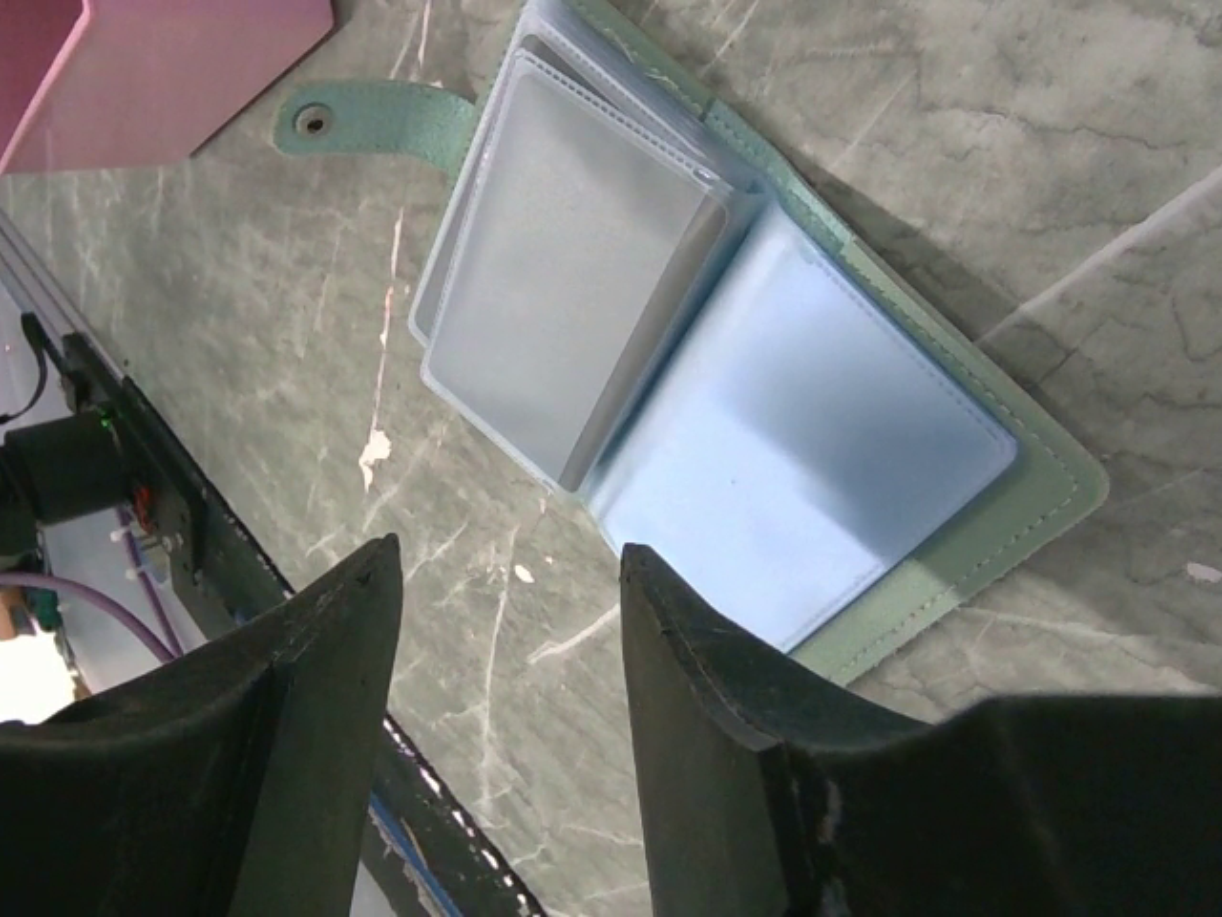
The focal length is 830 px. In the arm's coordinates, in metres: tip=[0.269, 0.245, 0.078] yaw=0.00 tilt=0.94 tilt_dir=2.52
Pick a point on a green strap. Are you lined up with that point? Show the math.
Green strap: pixel (352, 115)
Where the gripper would land if lowered vertically: (693, 478)
Gap right in the picture ~ -0.102 m
Gap up in the picture ~ 0.075 m
Picture right, in the arm's axes = (cos(yaw), sin(yaw)) = (cos(0.00), sin(0.00)) = (1.000, 0.000)
Picture up, in the arm's axes = (-sin(yaw), cos(yaw)) = (0.000, 1.000)
Move = gap right * picture right + gap up * picture up = -0.102 * (1.000, 0.000) + 0.075 * (0.000, 1.000) = (-0.102, 0.075) m
Goal = tip + move = (0.269, 0.245) + (-0.102, 0.075) = (0.167, 0.320) m
Distance to move = sqrt((-0.102)**2 + 0.075**2) = 0.127 m
Lined up (within 0.02 m)? 0.127 >= 0.02, so no
